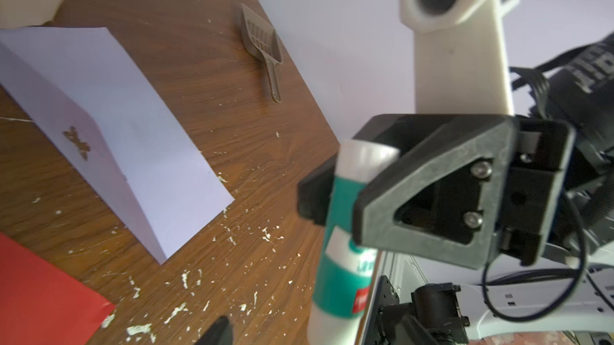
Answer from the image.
(1) Which vertical line of a 3x3 composition grid lies farther from the purple envelope: right or left?
A. left B. right
Solution: B
(2) Which of the gripper's sides, right or left, faces away from the purple envelope from the wrist camera's view?
A. right B. left
Solution: A
